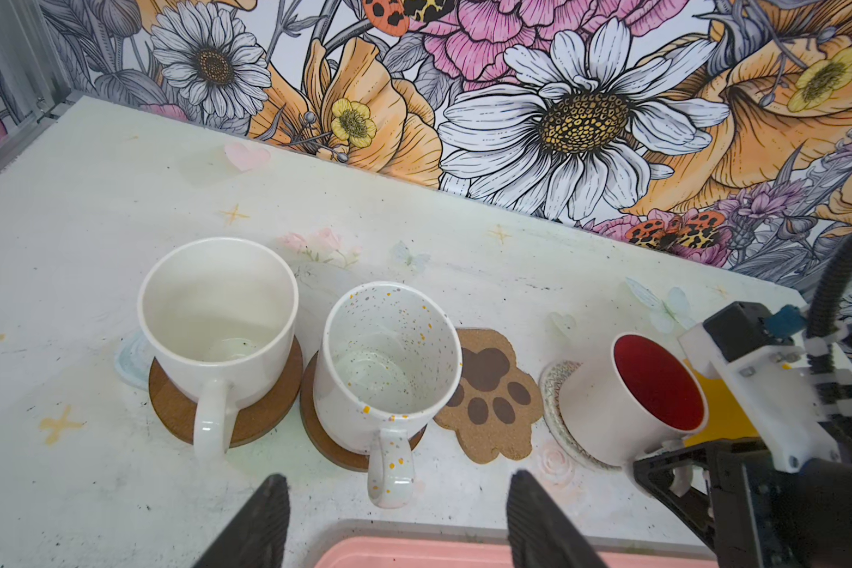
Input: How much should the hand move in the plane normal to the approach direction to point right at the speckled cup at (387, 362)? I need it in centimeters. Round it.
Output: The in-plane displacement from the gripper axis to the speckled cup at (387, 362) amounts to 1 centimeter left and 11 centimeters down.
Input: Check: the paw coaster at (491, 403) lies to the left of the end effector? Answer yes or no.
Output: no
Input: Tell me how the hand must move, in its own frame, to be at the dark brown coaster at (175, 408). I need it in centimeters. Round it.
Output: Move 16 centimeters left, 10 centimeters down and 14 centimeters forward.
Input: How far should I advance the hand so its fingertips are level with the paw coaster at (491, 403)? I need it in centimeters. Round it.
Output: 20 centimeters in the pointing direction.
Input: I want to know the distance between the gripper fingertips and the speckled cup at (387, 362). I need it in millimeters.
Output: Distance is 220 millimeters.
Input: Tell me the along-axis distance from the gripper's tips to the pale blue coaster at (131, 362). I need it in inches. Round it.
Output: Roughly 7 inches ahead of the tips.
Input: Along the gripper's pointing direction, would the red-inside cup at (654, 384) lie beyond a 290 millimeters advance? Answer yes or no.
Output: no
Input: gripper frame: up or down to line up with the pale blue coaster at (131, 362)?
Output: To aim directly at the pale blue coaster at (131, 362), the end effector must shift, in its own frame, down.
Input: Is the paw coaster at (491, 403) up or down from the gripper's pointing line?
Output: In the end effector's frame, the vertical direction toward the paw coaster at (491, 403) is down.
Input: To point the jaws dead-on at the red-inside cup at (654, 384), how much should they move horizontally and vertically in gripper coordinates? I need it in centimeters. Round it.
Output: To center the red-inside cup at (654, 384) on the tool axis, the gripper moves 23 centimeters right and 13 centimeters down.
